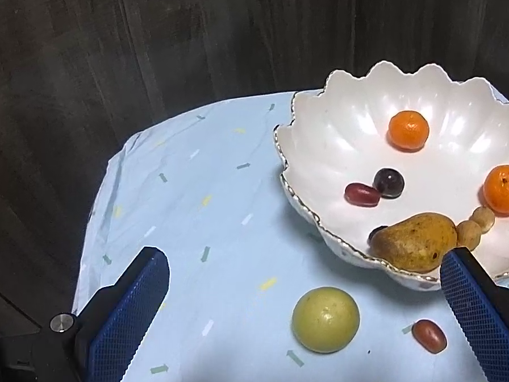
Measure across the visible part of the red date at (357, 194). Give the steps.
Real size ≈ 3.4 cm
Endpoints: (345, 190), (379, 201)
Size in the image = sqrt((379 - 345)^2 + (201 - 190)^2) = 36 px
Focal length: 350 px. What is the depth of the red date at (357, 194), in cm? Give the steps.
Depth = focal length * real size / size in the image = 350 * 3.4 / 36 = 33.1 cm
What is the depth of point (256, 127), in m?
0.422
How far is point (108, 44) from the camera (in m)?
0.377
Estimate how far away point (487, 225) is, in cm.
27.5
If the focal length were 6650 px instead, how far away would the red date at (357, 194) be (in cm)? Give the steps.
Depth = focal length * real size / size in the image = 6650 * 3.4 / 36 = 628.1 cm
